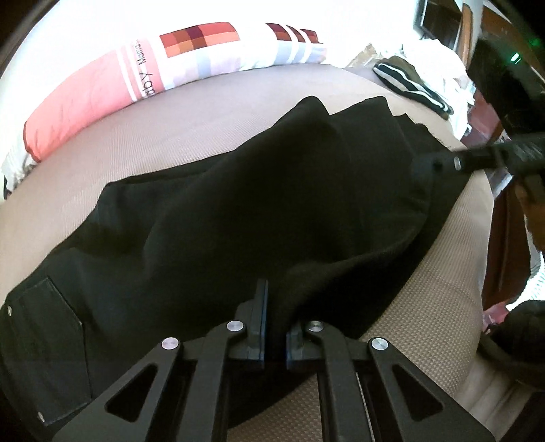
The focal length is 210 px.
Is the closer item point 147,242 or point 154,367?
point 154,367

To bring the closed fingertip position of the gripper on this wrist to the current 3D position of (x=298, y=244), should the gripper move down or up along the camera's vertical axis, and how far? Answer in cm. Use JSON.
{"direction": "up", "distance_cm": 2.5}

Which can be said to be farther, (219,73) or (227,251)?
(219,73)

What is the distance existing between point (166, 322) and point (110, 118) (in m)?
0.449

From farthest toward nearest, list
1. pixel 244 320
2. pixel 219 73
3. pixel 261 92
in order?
pixel 219 73 → pixel 261 92 → pixel 244 320

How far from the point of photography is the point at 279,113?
0.287m

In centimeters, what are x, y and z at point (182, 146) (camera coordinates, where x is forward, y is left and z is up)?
(23.3, 11.5, 10.6)

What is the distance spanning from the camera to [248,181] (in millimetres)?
158

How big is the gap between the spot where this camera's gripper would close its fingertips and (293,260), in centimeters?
2.2

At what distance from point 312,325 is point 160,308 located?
0.097m

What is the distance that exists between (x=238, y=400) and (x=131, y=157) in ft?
0.962

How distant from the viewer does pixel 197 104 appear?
0.994 ft

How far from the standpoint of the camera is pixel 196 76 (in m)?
0.365

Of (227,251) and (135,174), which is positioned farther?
(135,174)

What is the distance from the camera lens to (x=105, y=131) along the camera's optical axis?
270 mm

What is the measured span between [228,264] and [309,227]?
0.210 ft

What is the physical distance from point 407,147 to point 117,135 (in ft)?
1.539

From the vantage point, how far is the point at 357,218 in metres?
0.169

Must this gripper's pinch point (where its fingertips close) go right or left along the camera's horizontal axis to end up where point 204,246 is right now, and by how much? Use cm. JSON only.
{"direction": "left", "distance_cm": 4.5}

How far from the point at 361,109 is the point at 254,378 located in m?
0.379

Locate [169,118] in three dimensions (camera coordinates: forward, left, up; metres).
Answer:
(0.277, 0.169, 0.182)

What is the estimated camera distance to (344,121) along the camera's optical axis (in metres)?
0.275

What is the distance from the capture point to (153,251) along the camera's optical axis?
130mm

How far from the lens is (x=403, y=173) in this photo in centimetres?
21.5

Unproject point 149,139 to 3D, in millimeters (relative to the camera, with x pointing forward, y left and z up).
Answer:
(245, 180, 132)

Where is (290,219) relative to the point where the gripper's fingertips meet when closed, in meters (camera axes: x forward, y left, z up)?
(0.021, -0.013, 0.042)

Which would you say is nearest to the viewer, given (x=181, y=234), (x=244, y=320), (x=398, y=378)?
(x=398, y=378)
